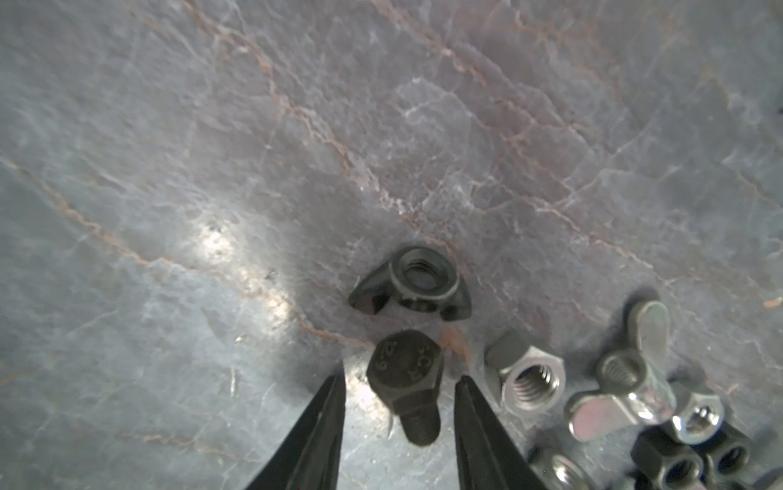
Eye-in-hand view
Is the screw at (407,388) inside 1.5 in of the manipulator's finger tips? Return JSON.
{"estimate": true}
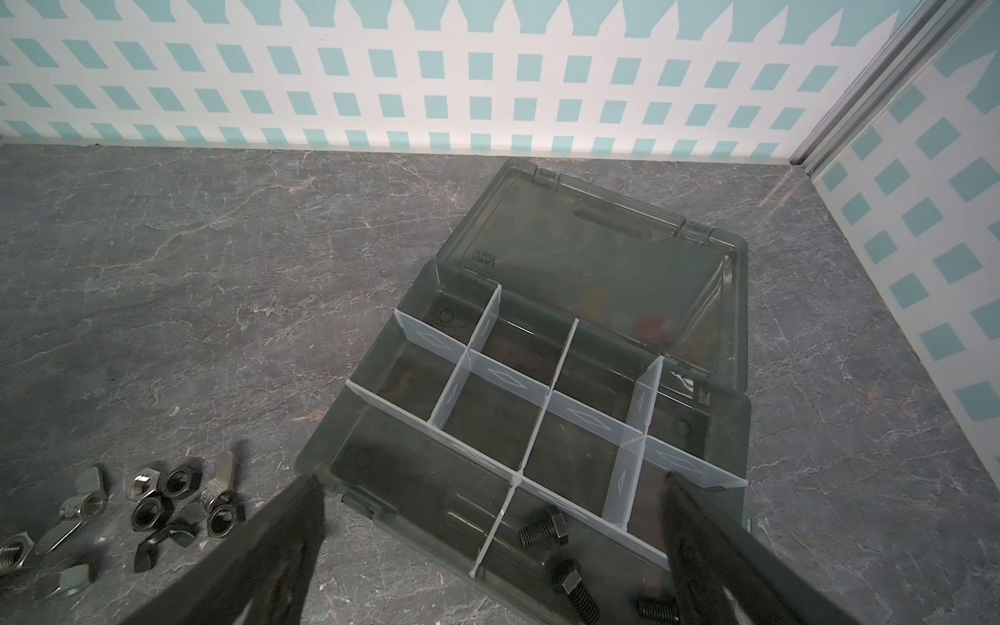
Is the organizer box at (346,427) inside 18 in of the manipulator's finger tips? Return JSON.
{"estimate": true}
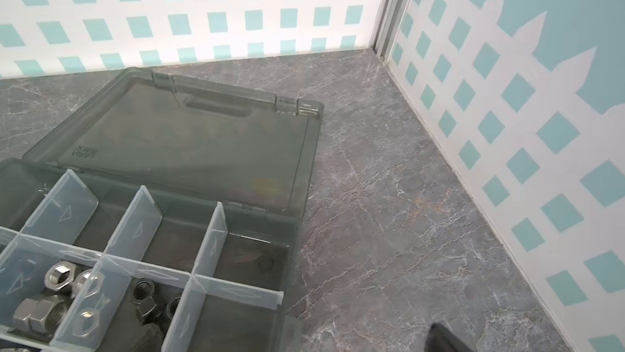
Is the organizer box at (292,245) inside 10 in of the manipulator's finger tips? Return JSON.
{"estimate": true}
